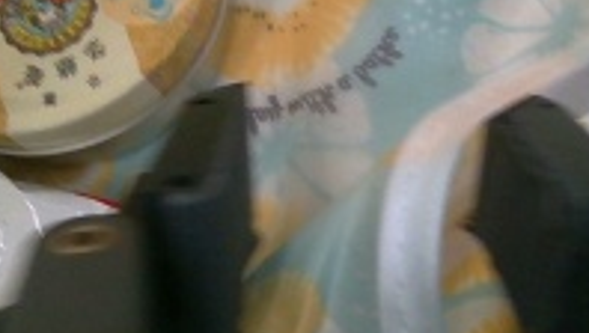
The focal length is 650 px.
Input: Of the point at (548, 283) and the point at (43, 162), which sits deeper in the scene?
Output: The point at (43, 162).
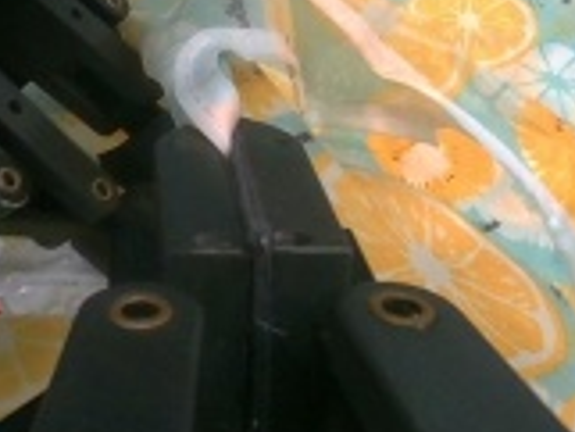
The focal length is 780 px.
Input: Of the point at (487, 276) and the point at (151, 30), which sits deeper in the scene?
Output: The point at (487, 276).
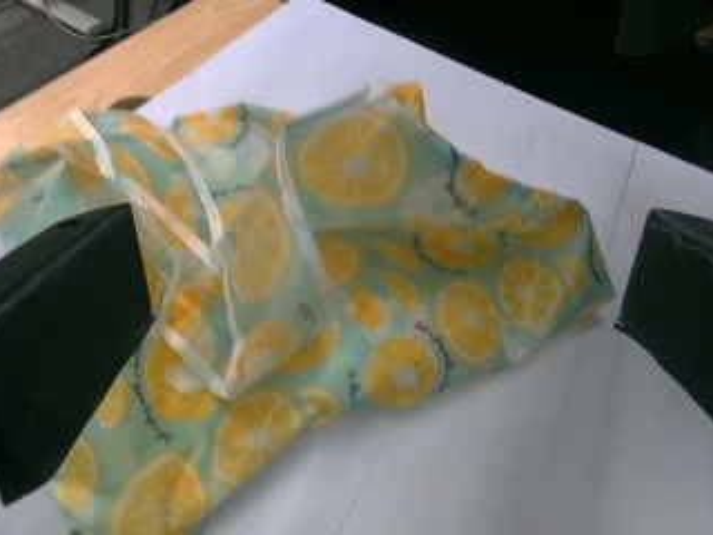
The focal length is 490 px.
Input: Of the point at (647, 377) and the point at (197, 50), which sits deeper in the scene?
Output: The point at (197, 50).
